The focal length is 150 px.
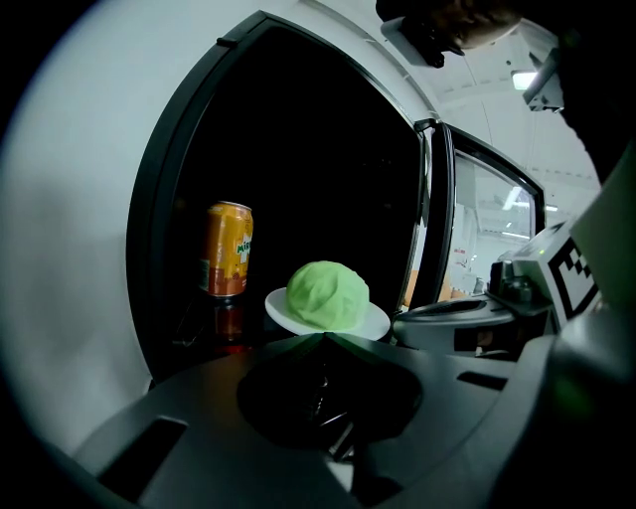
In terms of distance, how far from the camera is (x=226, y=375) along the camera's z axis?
4.0 cm

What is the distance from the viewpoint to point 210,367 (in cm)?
4.3

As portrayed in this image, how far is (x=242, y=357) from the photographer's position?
0.181 ft
